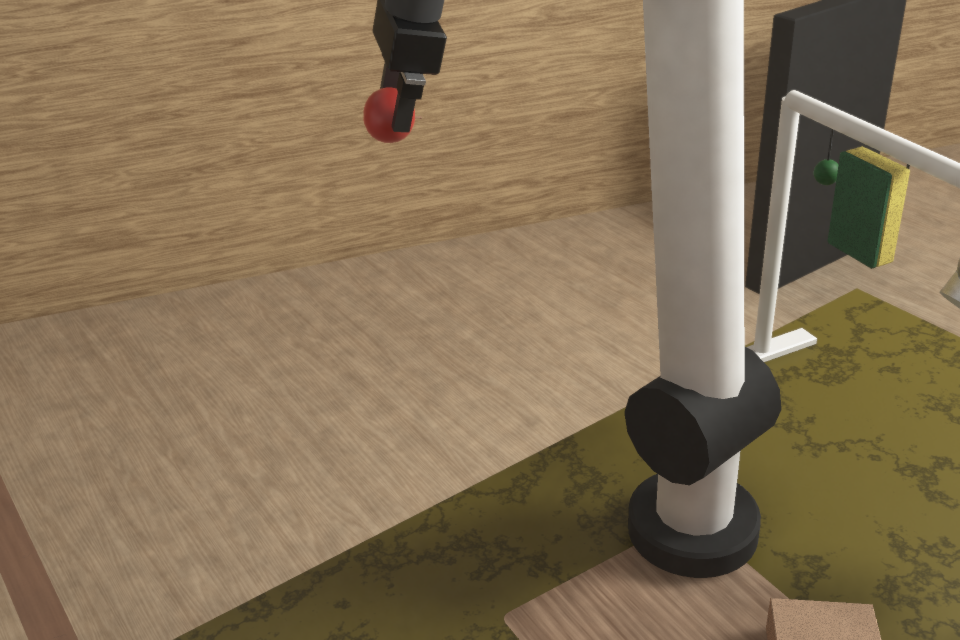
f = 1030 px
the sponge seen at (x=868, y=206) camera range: 107 centimetres
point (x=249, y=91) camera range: 285 centimetres
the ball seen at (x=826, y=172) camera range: 114 centimetres
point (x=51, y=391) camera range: 268 centimetres
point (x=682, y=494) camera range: 102 centimetres
